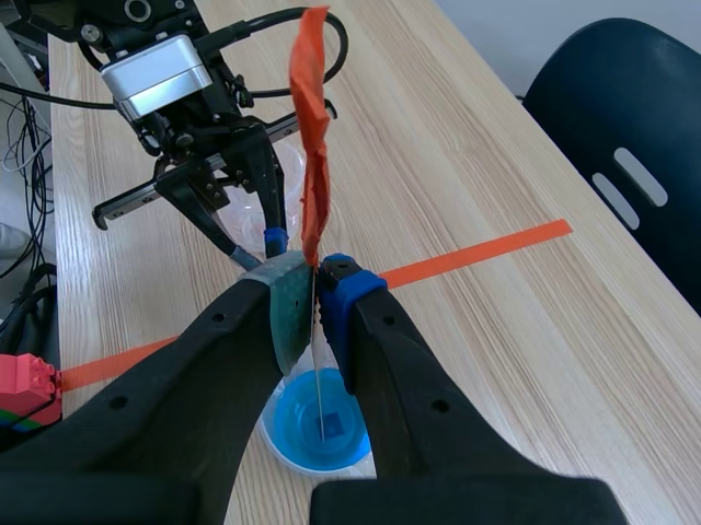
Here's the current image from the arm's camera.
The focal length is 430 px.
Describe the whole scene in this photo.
A black gripper with blue-tipped fingers holds a thin item over a light wooden table, with a blue round container below it and a second robot arm opposite. Orange tape runs across the table, and a strip of orange material stands up near the fingertips. A dark chair is on the right, with cables and red toy-like bricks on the left.
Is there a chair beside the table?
Yes, a dark chair is beside the table.
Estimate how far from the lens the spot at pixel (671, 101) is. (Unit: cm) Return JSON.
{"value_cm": 56.7}
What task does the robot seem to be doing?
Handling a thin item above a container
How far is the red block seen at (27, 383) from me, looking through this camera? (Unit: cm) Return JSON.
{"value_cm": 33.2}
